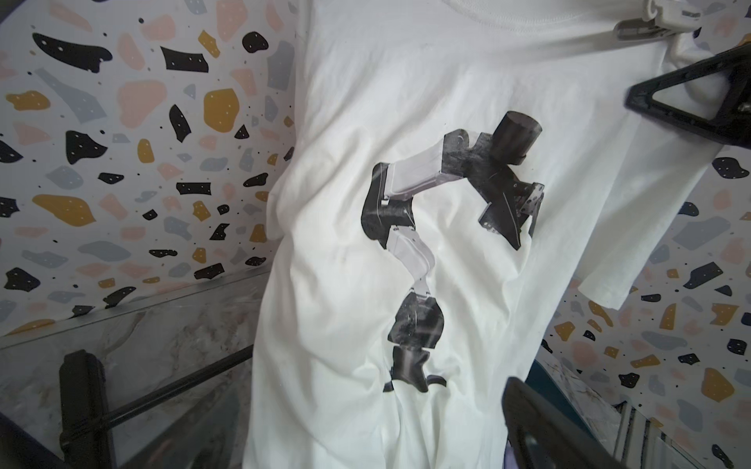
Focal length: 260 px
* **alignment offset from the gripper's centerline to the white t-shirt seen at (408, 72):** 3.8cm right; 11.3cm up
* **TCP to the white t-shirt along tool axis:** 24.8cm
